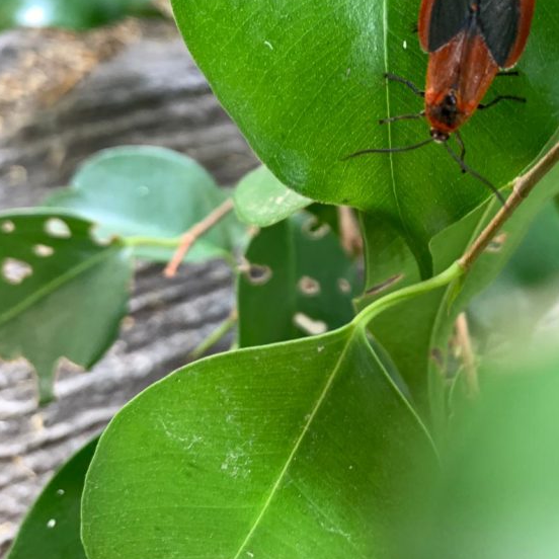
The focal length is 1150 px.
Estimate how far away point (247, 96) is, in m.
0.092
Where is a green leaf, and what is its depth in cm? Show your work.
Position in the image: (260, 490)
Edges: (86, 549), (424, 437)
Apparent span = √((424 - 86)² + (549 - 437)²) = 356 px
Actual span ≈ 2.9 cm
Depth = focal length · actual span / apparent span = 1150 · 2.9 / 356 = 9.4 cm
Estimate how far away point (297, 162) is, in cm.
9.4
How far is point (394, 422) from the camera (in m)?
0.096
